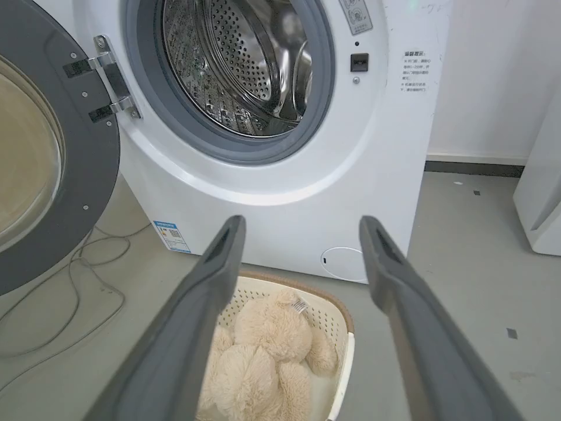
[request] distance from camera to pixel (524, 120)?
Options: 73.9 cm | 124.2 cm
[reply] 73.9 cm
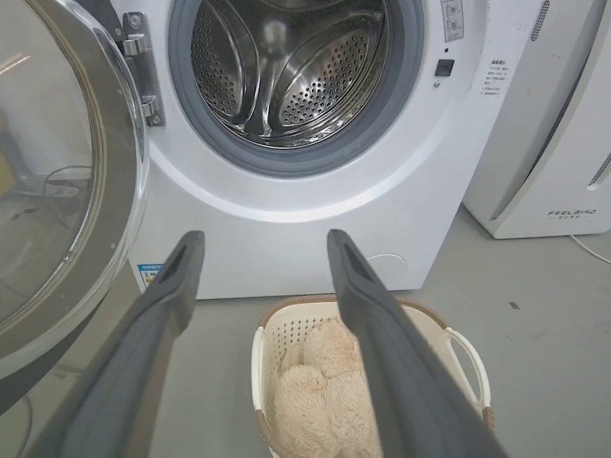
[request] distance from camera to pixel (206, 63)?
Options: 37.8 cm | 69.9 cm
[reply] 69.9 cm
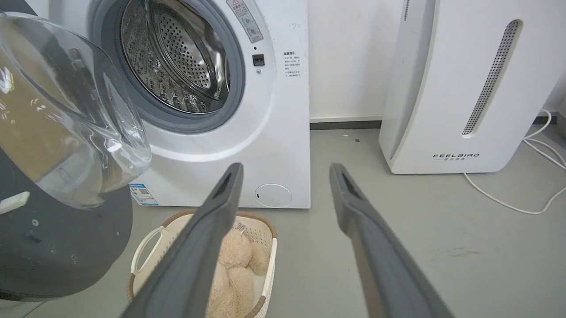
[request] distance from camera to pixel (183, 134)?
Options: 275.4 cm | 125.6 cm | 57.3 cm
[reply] 57.3 cm
